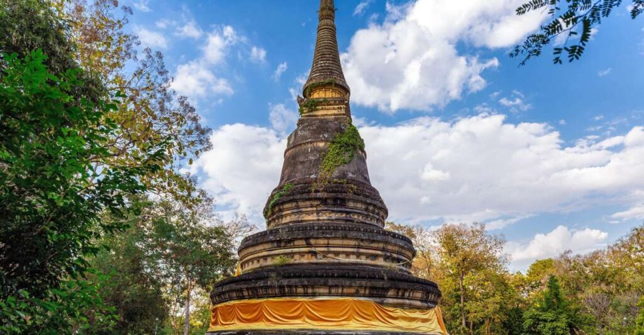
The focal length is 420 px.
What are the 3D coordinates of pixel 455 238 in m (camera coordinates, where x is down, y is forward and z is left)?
(5.36, 31.58, -10.07)

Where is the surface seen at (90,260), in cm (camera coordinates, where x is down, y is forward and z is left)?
(492, 2211, 1225)

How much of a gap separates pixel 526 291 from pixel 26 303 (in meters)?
45.6

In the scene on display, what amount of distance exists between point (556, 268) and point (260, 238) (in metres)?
35.7

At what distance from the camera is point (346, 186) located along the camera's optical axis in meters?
15.2

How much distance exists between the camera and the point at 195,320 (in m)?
41.1

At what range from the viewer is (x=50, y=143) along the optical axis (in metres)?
5.09

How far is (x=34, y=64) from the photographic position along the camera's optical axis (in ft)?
16.1

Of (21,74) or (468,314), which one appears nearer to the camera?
(21,74)

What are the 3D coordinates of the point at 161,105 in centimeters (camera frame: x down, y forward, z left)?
(-171, 1155, 443)

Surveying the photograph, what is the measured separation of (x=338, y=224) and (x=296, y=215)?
1.82m

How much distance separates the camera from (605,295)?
31.1m

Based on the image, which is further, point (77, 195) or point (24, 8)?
point (24, 8)

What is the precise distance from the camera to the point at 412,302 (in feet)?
39.7

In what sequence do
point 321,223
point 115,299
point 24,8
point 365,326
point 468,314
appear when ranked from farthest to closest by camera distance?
point 468,314 → point 115,299 → point 321,223 → point 365,326 → point 24,8

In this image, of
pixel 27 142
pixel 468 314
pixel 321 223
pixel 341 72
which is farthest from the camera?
pixel 468 314

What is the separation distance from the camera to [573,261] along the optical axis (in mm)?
37125

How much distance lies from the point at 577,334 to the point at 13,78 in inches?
1231

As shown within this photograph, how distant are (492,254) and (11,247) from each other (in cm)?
3189

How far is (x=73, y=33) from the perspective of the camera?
10.9 meters

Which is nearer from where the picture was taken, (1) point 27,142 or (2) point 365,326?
(1) point 27,142

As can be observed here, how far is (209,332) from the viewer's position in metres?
13.2

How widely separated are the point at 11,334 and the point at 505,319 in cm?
3346
